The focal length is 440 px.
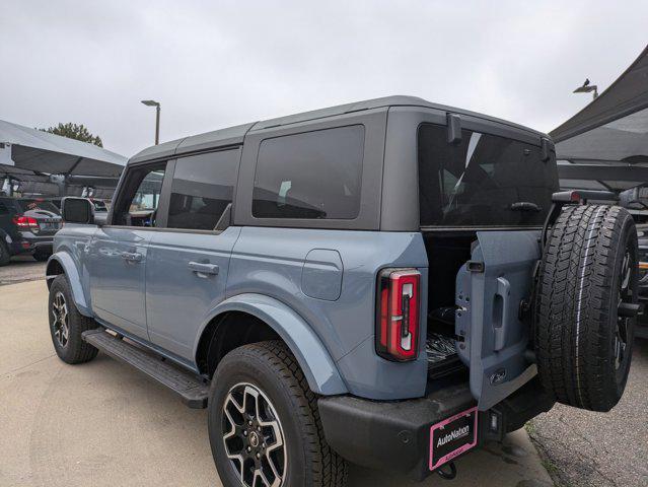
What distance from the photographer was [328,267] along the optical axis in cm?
187

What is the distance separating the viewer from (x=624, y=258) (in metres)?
2.03

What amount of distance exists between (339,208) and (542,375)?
3.71ft

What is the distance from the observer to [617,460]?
111 inches

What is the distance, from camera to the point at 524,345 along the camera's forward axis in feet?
6.71

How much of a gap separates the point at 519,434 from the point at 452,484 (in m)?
0.91

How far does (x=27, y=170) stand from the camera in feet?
59.7

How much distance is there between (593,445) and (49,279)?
203 inches

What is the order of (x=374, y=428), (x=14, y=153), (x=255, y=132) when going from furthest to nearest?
(x=14, y=153) → (x=255, y=132) → (x=374, y=428)

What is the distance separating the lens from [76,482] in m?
2.50

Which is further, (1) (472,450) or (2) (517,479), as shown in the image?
(2) (517,479)

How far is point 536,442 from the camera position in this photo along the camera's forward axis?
3.04 meters

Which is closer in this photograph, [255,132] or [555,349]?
[555,349]

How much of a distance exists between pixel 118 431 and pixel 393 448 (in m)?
2.26

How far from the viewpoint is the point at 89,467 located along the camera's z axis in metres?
2.65

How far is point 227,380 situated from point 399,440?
0.96 metres

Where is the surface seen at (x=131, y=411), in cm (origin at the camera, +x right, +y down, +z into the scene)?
(-147, 128, 339)

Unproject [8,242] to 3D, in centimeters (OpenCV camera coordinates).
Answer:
(-783, -1, 1104)

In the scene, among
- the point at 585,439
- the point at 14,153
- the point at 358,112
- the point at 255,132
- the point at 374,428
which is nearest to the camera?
the point at 374,428

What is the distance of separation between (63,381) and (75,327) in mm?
481

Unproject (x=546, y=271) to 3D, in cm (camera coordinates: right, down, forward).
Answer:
(93, 12, 187)

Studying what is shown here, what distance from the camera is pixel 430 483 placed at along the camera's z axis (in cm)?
252
